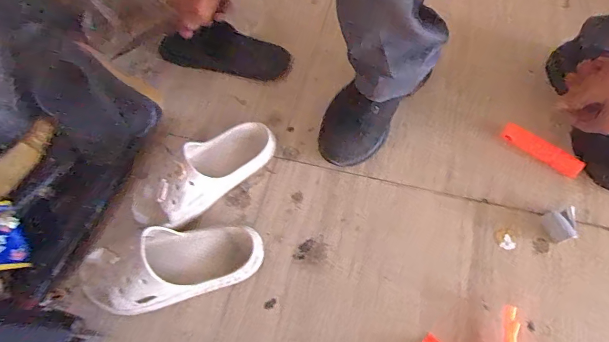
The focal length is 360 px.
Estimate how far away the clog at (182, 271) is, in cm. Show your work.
Opposite edges: (83, 291), (259, 233)
Actual size ≈ 25.3 cm
Size in pixels = √((259 − 83)² + (291 − 233)²) = 185 px
Distance = focal length × actual size / size in pixels = 360 × 25.3 / 185 = 49.2 cm
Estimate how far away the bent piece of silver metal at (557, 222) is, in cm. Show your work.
Opposite edges: (541, 223), (575, 215)
Actual size ≈ 5.0 cm
Size in pixels = √((575 − 541)² + (223 − 215)²) = 35 px
Distance = focal length × actual size / size in pixels = 360 × 5.0 / 35 = 51.4 cm
